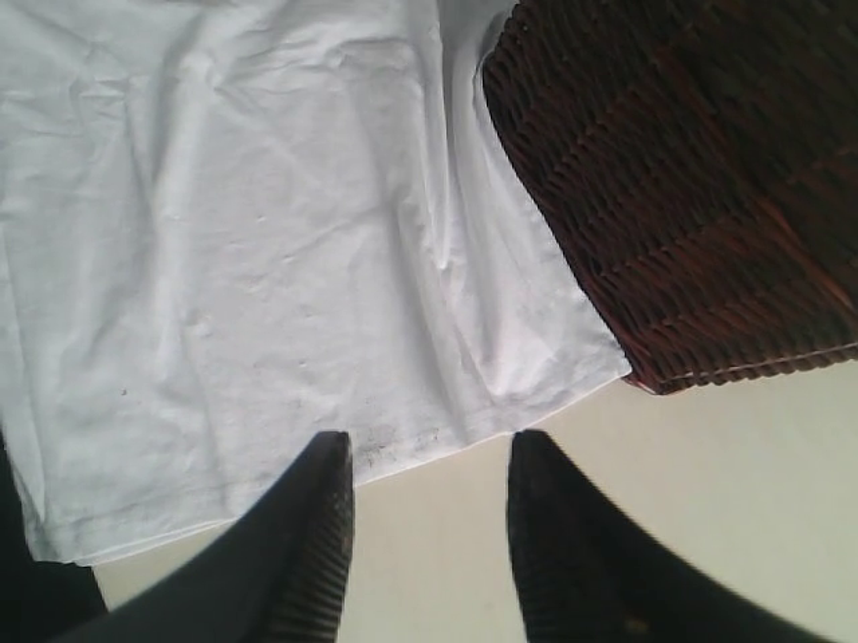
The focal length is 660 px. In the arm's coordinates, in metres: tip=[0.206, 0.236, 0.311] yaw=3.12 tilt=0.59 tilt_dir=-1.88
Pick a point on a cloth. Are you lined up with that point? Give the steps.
Cloth: at (275, 237)
Spot straight below the gripper: (322, 445)
Gap right in the picture ≈ -0.038 m
Gap up in the picture ≈ 0.138 m
Picture right, in the arm's axes = (cos(yaw), sin(yaw)) = (cos(3.12), sin(3.12)) = (-1.000, 0.022)
Picture up, in the arm's axes = (-sin(yaw), cos(yaw)) = (-0.022, -1.000)
Move = gap right · picture right + gap up · picture up = -0.038 · (-1.000, 0.022) + 0.138 · (-0.022, -1.000) = (0.035, -0.139) m
Target = tip + move = (0.206, 0.236) + (0.035, -0.139) = (0.241, 0.097) m
Length of the move = √(0.035² + (-0.139)²) = 0.143 m
Lined up (within 0.02 m)? 0.143 ≥ 0.02, so no
